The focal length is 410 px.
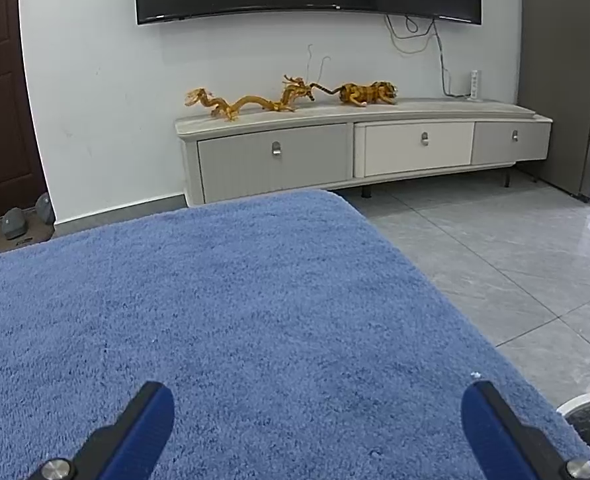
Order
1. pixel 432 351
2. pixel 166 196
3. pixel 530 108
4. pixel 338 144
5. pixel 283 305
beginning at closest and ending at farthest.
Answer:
pixel 432 351, pixel 283 305, pixel 338 144, pixel 166 196, pixel 530 108

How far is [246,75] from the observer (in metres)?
1.546

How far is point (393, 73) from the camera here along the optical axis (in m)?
1.737

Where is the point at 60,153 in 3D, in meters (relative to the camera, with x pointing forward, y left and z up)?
(1.440, 0.958, 0.369)

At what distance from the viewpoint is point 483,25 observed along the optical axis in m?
1.754

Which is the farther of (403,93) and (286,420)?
(403,93)

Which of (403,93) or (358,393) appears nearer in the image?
(358,393)

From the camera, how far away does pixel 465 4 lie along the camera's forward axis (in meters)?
1.598

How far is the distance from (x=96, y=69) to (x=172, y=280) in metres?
1.357

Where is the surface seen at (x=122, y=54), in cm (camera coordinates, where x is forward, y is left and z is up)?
(135.1, 66.8, 72.0)

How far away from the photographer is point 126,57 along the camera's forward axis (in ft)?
4.470

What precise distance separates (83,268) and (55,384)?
179 mm

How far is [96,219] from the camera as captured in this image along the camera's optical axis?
1593 mm

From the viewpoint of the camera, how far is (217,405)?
0.247 meters

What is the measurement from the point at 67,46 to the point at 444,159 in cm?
164.1

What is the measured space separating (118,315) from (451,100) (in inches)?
75.23

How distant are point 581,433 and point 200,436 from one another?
18.17 inches

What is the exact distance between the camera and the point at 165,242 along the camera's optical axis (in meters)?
0.454

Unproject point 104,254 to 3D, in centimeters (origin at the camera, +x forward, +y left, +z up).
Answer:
(43.9, 22.3, -1.4)

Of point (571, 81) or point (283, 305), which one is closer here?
point (283, 305)

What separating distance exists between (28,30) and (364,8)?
136.5cm

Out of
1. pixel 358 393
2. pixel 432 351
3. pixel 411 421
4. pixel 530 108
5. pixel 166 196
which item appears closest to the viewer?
pixel 411 421

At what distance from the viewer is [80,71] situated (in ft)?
4.352
